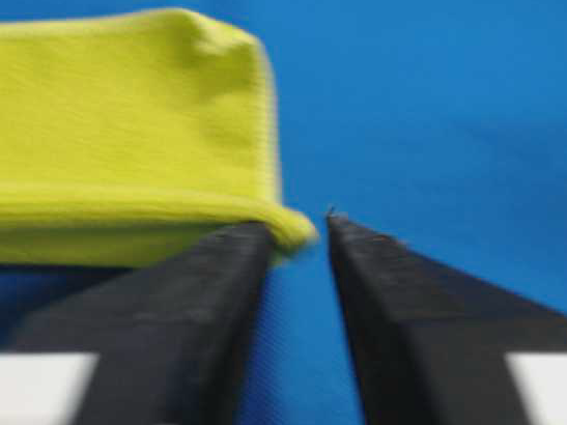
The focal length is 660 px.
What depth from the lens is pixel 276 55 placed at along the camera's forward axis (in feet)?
0.848

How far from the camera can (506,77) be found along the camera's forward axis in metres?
0.266

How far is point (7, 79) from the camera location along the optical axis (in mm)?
236

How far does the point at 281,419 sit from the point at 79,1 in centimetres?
17.7

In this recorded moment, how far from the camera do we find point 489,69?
0.873 ft

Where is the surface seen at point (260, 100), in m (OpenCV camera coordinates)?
(-0.008, -0.041, 0.242)

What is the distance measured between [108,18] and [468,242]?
0.159m

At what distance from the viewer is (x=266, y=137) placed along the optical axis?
0.779ft

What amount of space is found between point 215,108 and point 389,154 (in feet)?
0.218

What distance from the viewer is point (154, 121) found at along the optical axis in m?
0.236

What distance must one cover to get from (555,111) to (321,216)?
0.108 metres

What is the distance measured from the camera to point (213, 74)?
24.4 centimetres

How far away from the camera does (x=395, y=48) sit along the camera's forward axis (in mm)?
266

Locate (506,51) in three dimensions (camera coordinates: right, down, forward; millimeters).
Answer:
(92, -67, 271)

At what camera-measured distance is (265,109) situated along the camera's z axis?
0.242 metres

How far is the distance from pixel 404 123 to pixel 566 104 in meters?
0.069

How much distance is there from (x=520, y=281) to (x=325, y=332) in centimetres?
7.2

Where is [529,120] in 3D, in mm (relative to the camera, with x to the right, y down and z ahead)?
(96, -36, 258)
